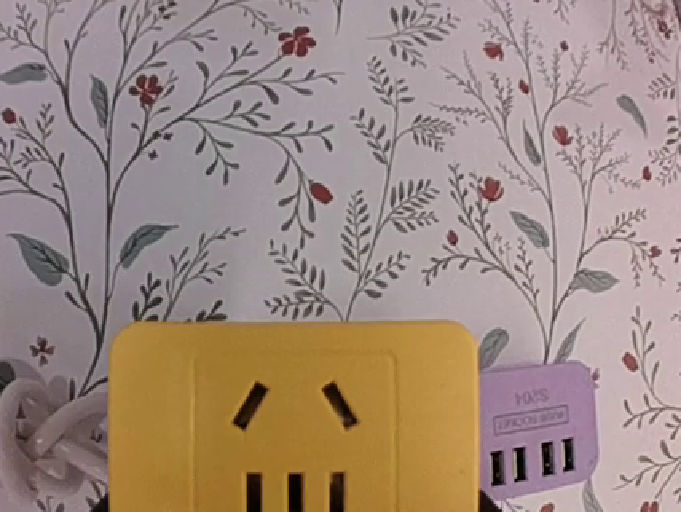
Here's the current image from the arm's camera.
### distance from camera to the point at column 157, row 461?
approx. 7.5cm

### distance from camera to the purple power strip near column 538, row 436?
approx. 18.9cm

### distance from camera to the yellow cube adapter near column 295, row 476?
approx. 7.8cm

